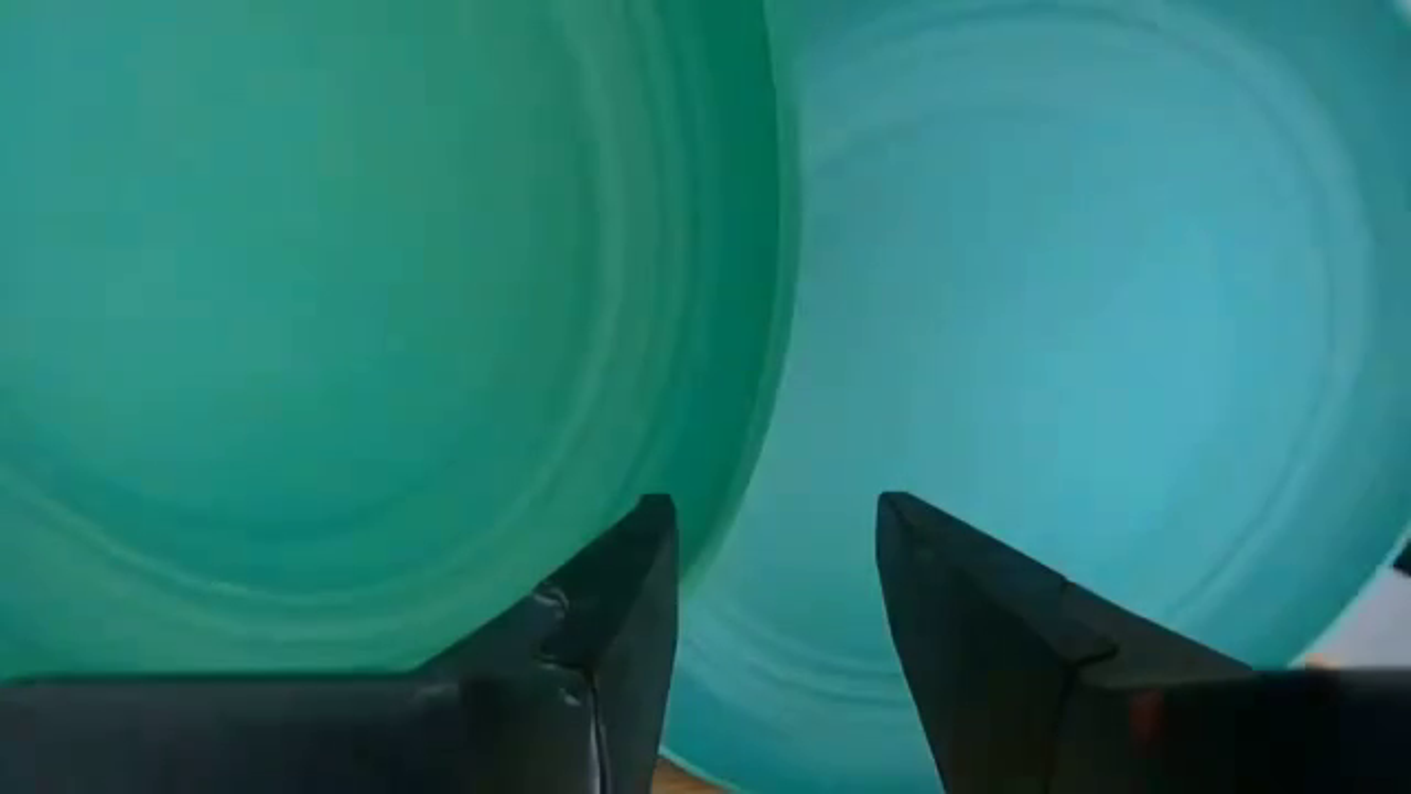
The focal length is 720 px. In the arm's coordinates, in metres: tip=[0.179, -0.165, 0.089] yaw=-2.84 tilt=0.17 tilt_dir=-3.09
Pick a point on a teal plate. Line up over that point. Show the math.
Teal plate: pixel (1099, 351)
Spot straight below the gripper: (703, 366)
Gap right in the image ≈ 0.117 m
Gap up in the image ≈ -0.006 m (measured parallel to the ground, though from here the point appears above the landing spot)
Image right, in the arm's axes = (cos(yaw), sin(yaw)) = (cos(-2.84), sin(-2.84)) = (-0.955, -0.297)
Image up, in the arm's axes = (-sin(yaw), cos(yaw)) = (0.297, -0.955)
Move = gap right · image right + gap up · image up = 0.117 · (-0.955, -0.297) + (-0.006) · (0.297, -0.955) = (-0.114, -0.029) m
Goal = tip + move = (0.179, -0.165) + (-0.114, -0.029) = (0.065, -0.194) m
Length of the move = √((-0.114)² + (-0.029)²) = 0.118 m
Lined up before moving (within 0.02 m)? 0.118 ≥ 0.02, so no
